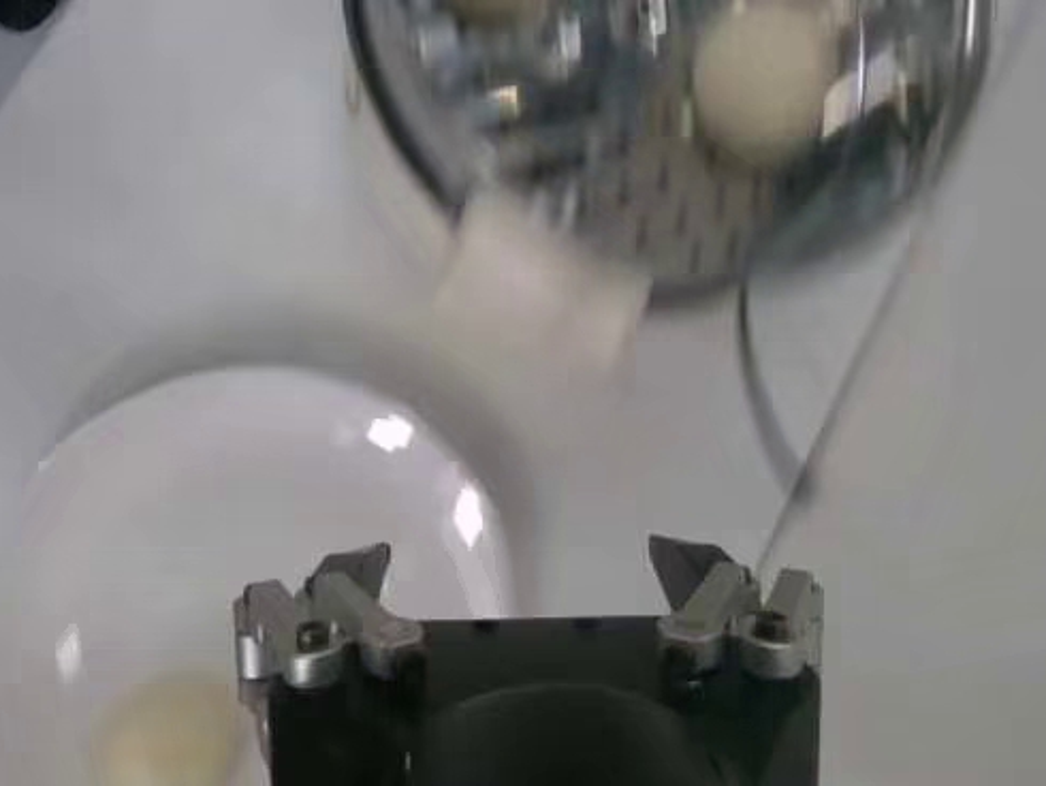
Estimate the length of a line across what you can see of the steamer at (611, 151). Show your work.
Physical size ≈ 25.2 cm
Opposite edges: (398, 151), (948, 151)
Size in pixels = 948 - 398 = 550 px
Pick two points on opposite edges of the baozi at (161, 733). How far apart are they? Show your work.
Physical size ≈ 7.7 cm
Opposite edges: (103, 733), (238, 733)
Size in pixels = 238 - 103 = 135 px
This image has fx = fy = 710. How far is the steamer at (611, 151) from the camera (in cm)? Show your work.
Distance from the camera = focal length * physical size / size in pixels = 710 * 25.2 / 550 = 32.5 cm
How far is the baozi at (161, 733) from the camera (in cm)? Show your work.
Distance from the camera = focal length * physical size / size in pixels = 710 * 7.7 / 135 = 40.5 cm
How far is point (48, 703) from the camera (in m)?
0.408
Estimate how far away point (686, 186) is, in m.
0.359
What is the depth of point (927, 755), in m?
0.585
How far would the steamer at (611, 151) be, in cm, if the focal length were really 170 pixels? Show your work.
Distance from the camera = focal length * physical size / size in pixels = 170 * 25.2 / 550 = 7.8 cm
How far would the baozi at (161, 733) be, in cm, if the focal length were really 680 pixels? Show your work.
Distance from the camera = focal length * physical size / size in pixels = 680 * 7.7 / 135 = 38.8 cm
